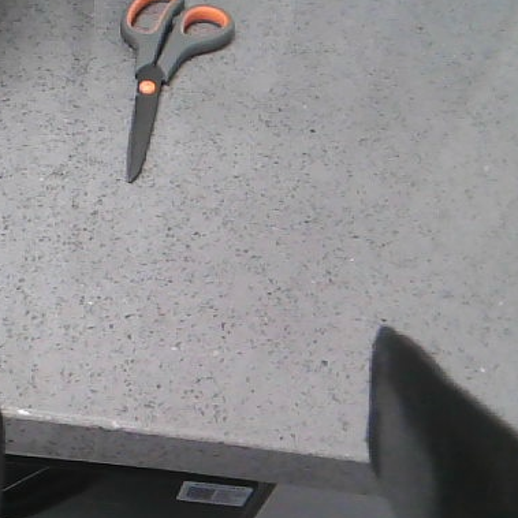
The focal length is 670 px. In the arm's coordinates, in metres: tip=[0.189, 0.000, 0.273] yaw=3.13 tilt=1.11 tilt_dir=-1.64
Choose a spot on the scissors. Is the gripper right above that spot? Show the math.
Scissors: pixel (160, 53)
Going straight down, the gripper lands: below the image
Error right in the image: about 0.002 m
Error up in the image: about 0.340 m
Image right, in the arm's axes = (cos(yaw), sin(yaw)) = (cos(3.13), sin(3.13)) = (-1.000, 0.012)
Image up, in the arm's axes = (-sin(yaw), cos(yaw)) = (-0.012, -1.000)
Move = error right * image right + error up * image up = 0.002 * (-1.000, 0.012) + 0.340 * (-0.012, -1.000) = (-0.006, -0.340) m
New position = tip + move = (0.189, 0.000) + (-0.006, -0.340) = (0.183, -0.340) m
Distance to move = sqrt((-0.006)^2 + (-0.340)^2) = 0.340 m
Lined up (within 0.02 m)? 0.340 >= 0.02, so no
